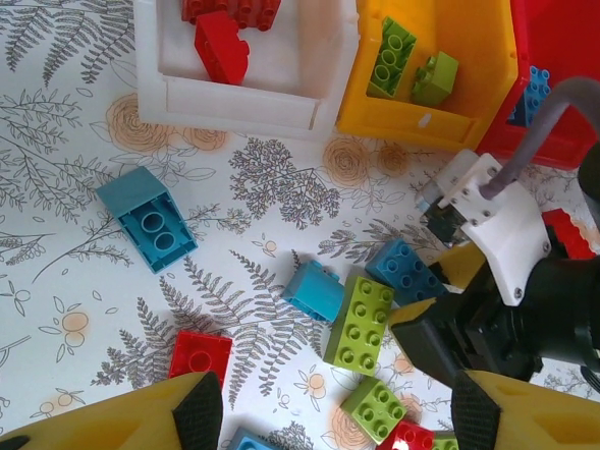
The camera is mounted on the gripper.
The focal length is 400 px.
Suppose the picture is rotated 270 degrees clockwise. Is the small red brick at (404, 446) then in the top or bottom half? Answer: top
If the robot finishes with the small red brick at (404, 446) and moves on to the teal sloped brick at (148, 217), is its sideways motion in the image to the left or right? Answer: left
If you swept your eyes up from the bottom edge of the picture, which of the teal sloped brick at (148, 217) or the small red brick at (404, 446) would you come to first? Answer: the small red brick
